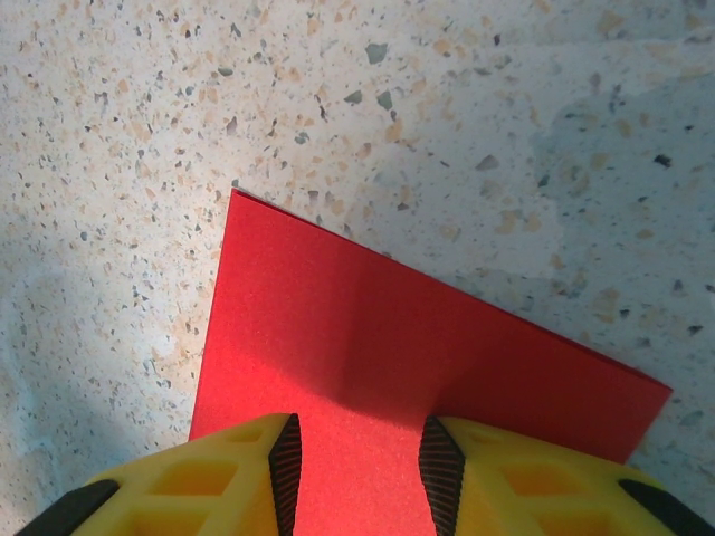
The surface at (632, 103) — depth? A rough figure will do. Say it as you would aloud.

Six centimetres

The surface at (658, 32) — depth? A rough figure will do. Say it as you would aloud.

Six centimetres

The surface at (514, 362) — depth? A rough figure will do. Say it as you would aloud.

Eight centimetres

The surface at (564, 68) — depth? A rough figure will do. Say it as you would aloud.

Seven centimetres

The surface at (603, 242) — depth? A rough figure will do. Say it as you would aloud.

Seven centimetres

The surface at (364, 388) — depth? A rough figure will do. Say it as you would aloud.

Ten centimetres

